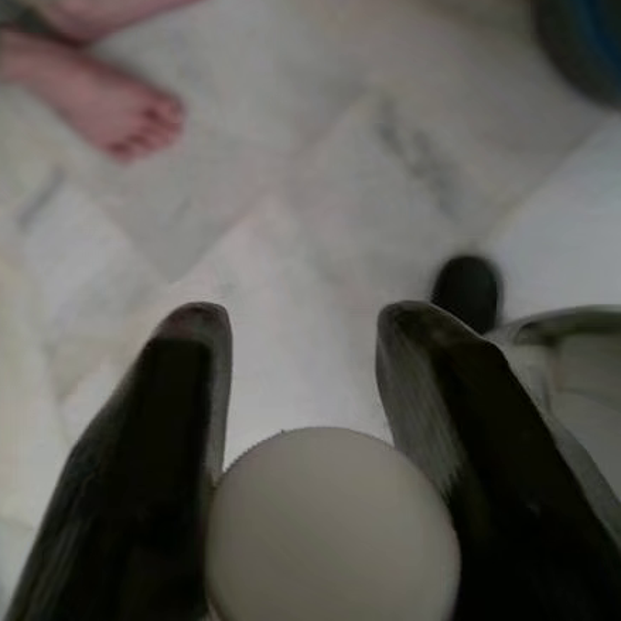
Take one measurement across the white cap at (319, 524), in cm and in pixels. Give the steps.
True size ≈ 2.7 cm
Edge pixels: (210, 524), (450, 524)
Size in pixels = 450 - 210 = 240 px
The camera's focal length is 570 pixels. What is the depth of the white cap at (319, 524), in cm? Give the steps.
Depth = focal length · true size / size in pixels = 570 · 2.7 / 240 = 6.4 cm
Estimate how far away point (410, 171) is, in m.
0.607
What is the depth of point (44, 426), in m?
0.754
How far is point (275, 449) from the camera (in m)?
0.068
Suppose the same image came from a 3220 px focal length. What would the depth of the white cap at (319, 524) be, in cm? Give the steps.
Depth = focal length · true size / size in pixels = 3220 · 2.7 / 240 = 36.2 cm
